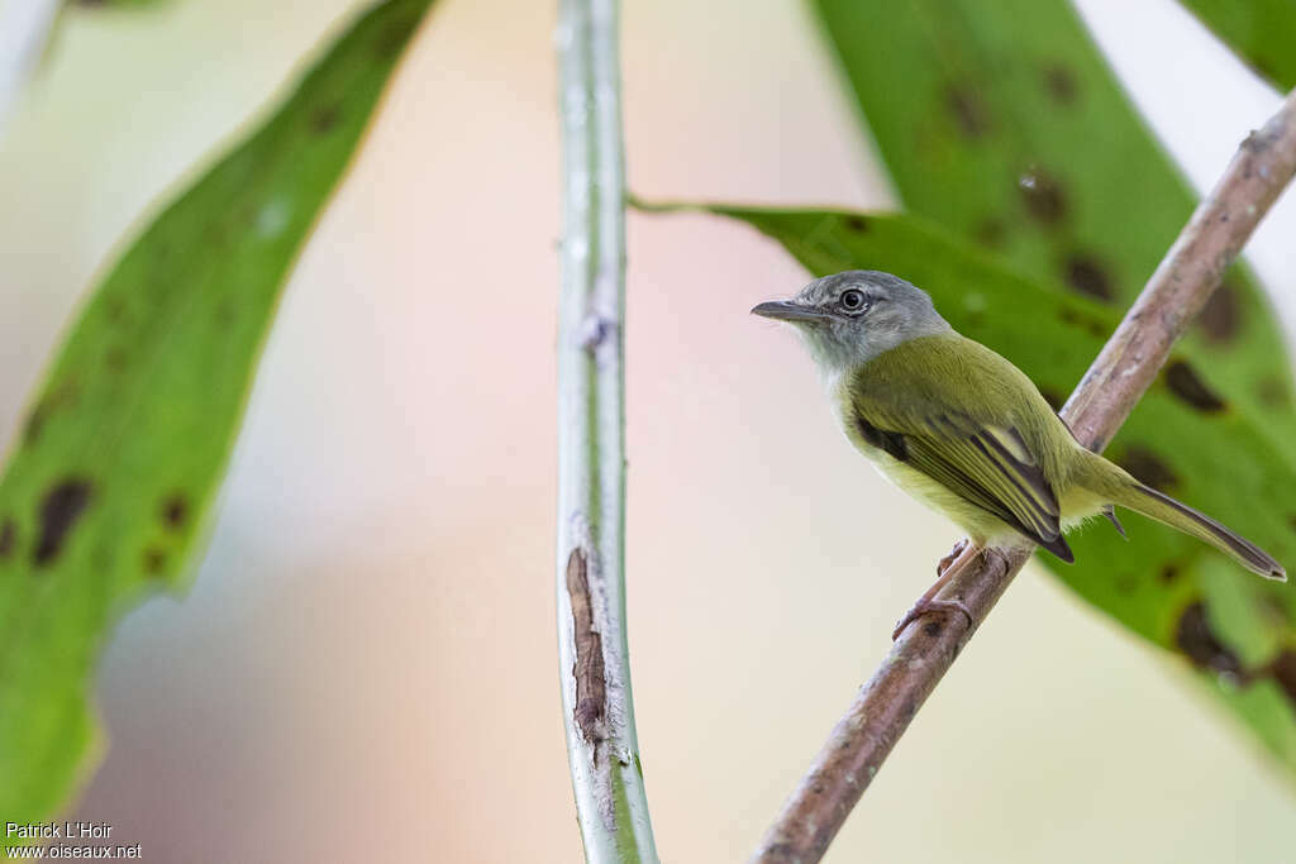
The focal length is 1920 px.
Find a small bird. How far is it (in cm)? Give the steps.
Pixel: (966, 425)
Edges: (778, 301), (1285, 577)
Size in the image = √((1285 - 778)² + (577 - 301)²) = 577 px
True size ≈ 10.8 cm
Distance = focal length · true size / size in the image = 1920 · 10.8 / 577 = 35.9 cm
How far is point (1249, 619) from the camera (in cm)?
36.2
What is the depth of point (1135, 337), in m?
0.327
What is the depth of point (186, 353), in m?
0.410
